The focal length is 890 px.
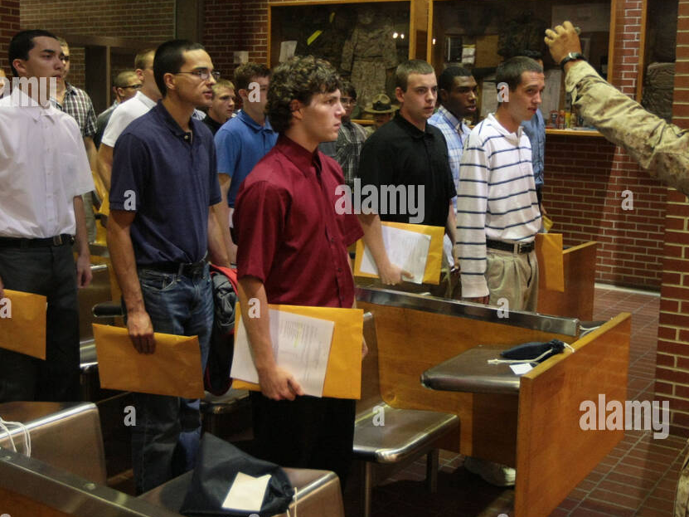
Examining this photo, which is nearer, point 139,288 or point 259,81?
point 139,288

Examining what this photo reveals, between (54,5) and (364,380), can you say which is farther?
(54,5)

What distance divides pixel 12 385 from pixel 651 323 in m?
5.15

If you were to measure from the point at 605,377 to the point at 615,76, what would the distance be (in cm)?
561

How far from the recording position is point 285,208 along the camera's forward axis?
2626 millimetres

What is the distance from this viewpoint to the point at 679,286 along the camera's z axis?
4679mm

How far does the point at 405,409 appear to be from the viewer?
3.97 meters

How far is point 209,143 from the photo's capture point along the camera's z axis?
3.57m

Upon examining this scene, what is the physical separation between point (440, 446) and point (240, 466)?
1771mm

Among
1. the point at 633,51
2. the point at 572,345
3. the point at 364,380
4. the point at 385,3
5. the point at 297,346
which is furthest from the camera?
the point at 385,3

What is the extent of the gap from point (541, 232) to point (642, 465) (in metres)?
1.29

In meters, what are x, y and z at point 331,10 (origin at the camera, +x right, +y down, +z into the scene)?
(-0.15, -2.80, 10.04)

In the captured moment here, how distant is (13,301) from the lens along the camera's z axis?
11.3 feet

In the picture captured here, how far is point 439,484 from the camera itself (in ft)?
13.3

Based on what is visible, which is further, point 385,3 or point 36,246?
point 385,3

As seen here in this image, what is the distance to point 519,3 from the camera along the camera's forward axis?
881 cm

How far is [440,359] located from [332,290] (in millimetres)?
1279

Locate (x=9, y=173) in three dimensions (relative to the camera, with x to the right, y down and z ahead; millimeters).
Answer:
(-1358, -348, 3675)

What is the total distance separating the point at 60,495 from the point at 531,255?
2.91 meters

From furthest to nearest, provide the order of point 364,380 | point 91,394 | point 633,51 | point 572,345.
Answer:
point 633,51
point 91,394
point 364,380
point 572,345

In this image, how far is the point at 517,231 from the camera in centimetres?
423

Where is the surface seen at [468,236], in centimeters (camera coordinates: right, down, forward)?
(56, -10, 405)

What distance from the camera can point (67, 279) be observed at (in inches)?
152
